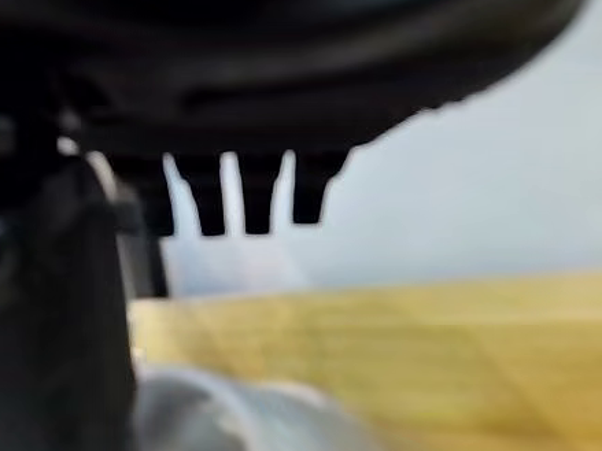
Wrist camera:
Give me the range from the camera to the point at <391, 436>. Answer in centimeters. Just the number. 18
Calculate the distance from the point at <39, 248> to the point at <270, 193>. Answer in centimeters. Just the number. 7
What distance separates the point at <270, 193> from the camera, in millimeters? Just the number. 117
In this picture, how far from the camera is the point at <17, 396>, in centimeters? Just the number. 6
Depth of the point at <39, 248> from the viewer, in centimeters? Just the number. 6
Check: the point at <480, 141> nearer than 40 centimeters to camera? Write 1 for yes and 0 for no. 1
